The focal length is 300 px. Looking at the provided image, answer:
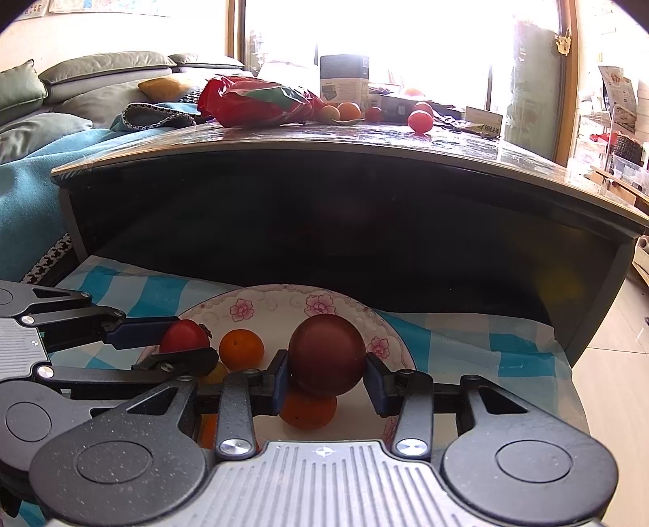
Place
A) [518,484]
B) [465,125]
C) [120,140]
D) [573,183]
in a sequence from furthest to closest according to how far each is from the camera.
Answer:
[465,125]
[120,140]
[573,183]
[518,484]

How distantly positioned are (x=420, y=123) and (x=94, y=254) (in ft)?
1.468

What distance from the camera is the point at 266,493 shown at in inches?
1.74

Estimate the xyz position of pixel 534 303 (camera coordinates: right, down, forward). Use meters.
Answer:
(0.180, 0.015, 0.213)

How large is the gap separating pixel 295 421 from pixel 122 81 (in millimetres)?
1532

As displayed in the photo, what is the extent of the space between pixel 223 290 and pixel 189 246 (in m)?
0.055

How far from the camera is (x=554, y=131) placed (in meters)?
1.737

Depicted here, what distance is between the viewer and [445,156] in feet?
0.516

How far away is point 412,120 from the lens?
0.937 feet

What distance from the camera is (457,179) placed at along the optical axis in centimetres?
16.8

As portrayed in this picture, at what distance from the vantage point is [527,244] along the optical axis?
183 millimetres

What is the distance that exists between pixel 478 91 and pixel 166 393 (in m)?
2.737

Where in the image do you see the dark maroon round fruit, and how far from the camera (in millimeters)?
(327, 354), 124 millimeters

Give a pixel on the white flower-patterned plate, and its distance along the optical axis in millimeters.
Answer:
[284,298], 232 millimeters

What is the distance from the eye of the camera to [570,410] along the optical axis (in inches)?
6.02

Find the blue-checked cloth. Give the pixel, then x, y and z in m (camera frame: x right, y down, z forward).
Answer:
(466, 337), at (0.111, 0.040, 0.215)

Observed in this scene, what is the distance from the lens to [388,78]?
208.2 centimetres

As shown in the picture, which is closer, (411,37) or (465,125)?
(465,125)

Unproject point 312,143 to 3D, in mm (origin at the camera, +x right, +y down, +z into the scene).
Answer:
(-8, -90, 175)
